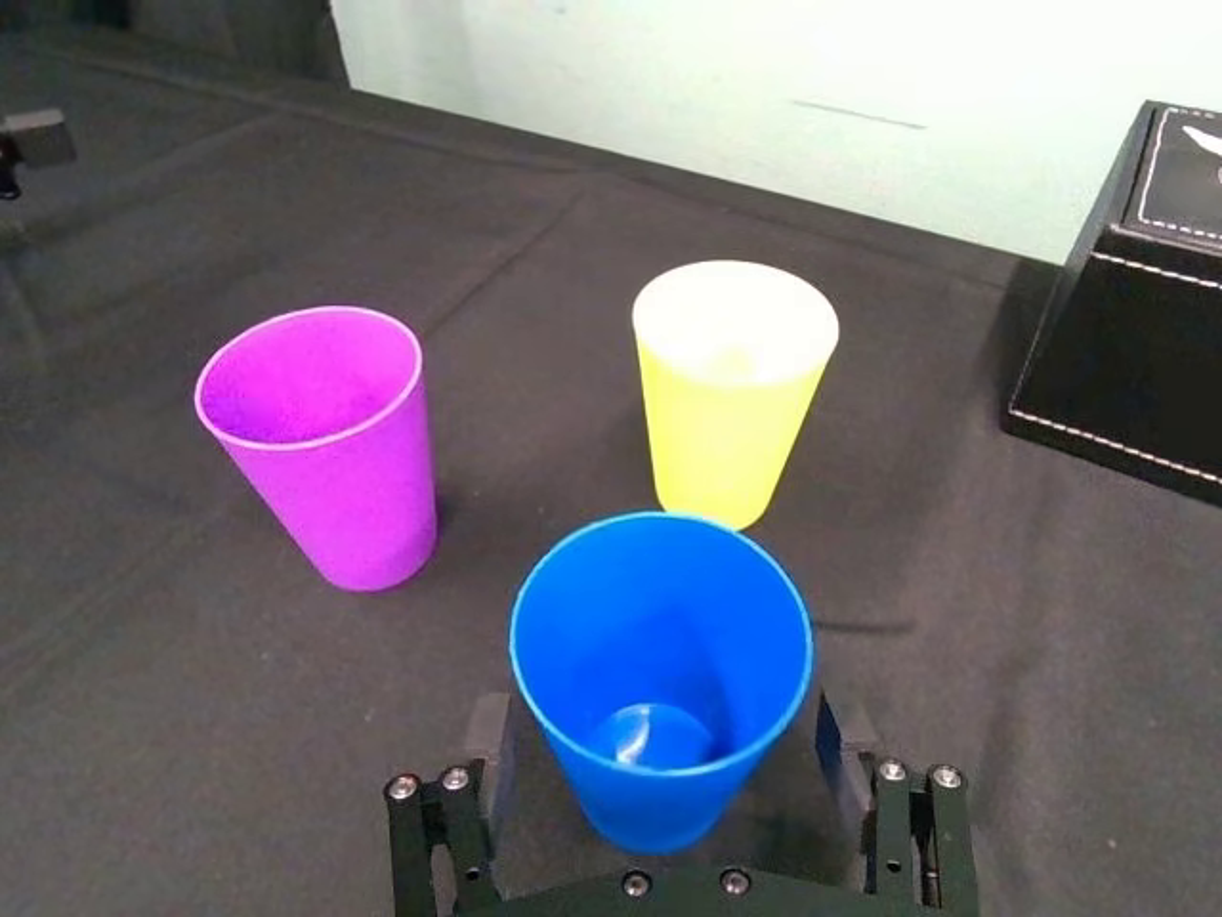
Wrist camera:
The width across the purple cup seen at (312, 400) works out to 5.8 centimeters.
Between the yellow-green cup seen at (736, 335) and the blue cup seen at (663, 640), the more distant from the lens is the yellow-green cup.
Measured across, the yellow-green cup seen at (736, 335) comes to 5.7 centimeters.
